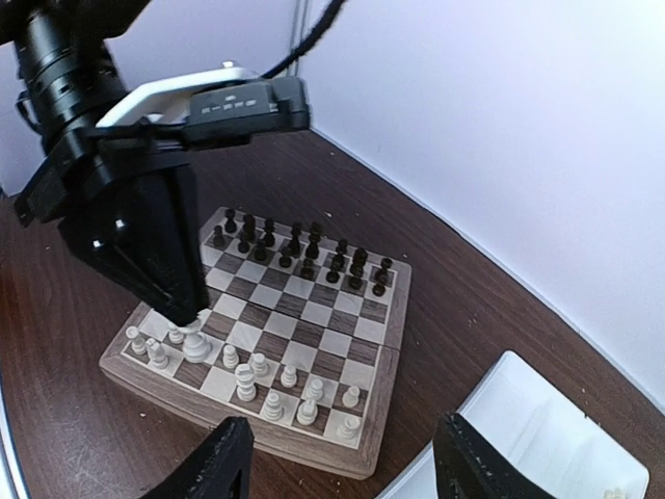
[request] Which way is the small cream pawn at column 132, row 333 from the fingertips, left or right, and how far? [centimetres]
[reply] To be in line with the small cream pawn at column 132, row 333, the fingertips should slide 21.5 centimetres left.
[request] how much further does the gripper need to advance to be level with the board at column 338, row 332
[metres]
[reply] The axial distance from the jaws to the board at column 338, row 332 is 0.244 metres.
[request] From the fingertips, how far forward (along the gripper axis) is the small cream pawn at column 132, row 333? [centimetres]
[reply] The remaining forward travel before the fingers are even with the small cream pawn at column 132, row 333 is 19.0 centimetres.
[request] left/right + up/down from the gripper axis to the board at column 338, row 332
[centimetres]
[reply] The alignment correction needed for the board at column 338, row 332 in gripper coordinates is 0.2 centimetres left and 14.8 centimetres down.
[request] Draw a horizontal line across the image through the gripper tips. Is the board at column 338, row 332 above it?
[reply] Yes.
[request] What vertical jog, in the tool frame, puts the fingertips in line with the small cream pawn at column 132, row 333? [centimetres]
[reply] The up/down offset of the small cream pawn at column 132, row 333 from the tool axis, in the gripper's frame, is 12.2 centimetres down.
